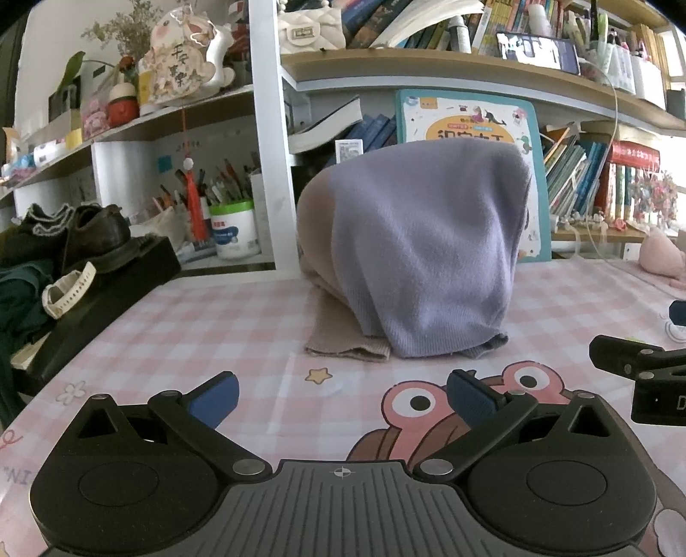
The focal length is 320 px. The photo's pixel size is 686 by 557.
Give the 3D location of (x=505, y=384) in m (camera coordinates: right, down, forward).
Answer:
(0.115, 0.063, 0.202)

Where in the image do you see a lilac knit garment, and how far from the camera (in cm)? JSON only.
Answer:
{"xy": [425, 253], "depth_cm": 23.3}

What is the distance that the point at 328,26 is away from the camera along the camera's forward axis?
0.344 m

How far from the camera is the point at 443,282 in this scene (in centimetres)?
23.3

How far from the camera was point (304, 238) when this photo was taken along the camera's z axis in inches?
12.72

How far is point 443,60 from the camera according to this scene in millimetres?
360

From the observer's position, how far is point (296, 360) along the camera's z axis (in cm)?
25.6

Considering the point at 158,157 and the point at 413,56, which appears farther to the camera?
the point at 158,157

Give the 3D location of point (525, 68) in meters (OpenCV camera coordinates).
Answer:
(0.283, -0.355, 0.342)

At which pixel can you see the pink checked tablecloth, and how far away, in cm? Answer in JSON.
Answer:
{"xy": [215, 317], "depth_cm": 33.8}

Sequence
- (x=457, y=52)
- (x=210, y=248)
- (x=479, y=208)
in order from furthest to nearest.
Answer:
(x=210, y=248)
(x=457, y=52)
(x=479, y=208)

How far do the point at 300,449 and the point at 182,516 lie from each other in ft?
0.459

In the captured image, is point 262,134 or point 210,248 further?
point 210,248

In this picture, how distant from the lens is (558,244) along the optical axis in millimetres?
447

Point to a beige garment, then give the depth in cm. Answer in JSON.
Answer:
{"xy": [339, 330], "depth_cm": 28.0}

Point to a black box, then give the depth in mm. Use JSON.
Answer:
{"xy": [107, 291], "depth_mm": 336}

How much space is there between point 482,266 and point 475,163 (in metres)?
0.086

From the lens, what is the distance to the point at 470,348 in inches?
9.43

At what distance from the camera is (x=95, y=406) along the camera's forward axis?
0.066 m

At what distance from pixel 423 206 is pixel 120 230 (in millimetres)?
410

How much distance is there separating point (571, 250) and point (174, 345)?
600mm
